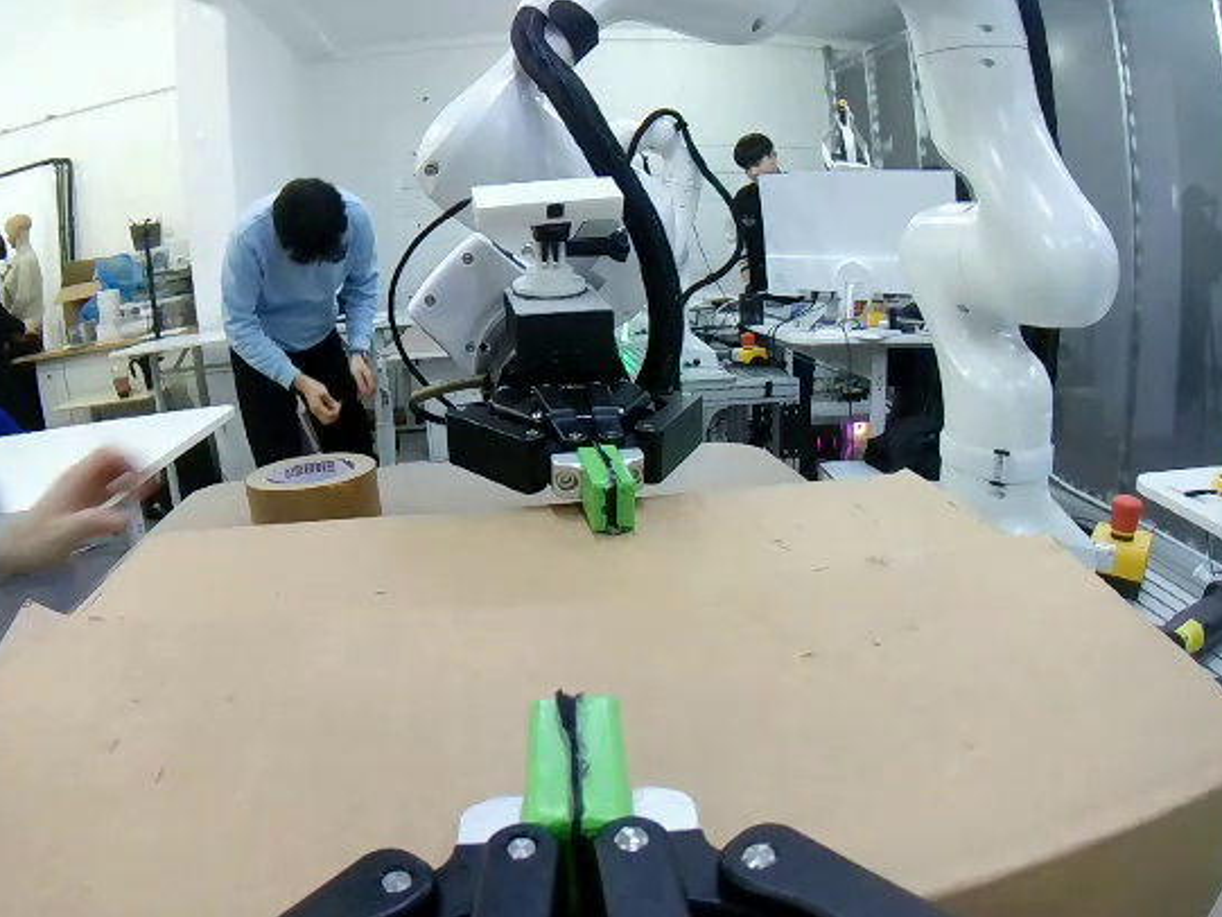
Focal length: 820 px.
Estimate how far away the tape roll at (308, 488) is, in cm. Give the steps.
True size ≈ 10.4 cm
Edges: (246, 493), (377, 483)
Apparent size = √((377 − 246)² + (493 − 483)²) = 131 px
Distance = focal length × true size / apparent size = 820 × 10.4 / 131 = 65.1 cm
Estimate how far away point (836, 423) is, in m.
2.599
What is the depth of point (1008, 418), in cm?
62.4
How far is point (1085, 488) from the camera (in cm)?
333.4
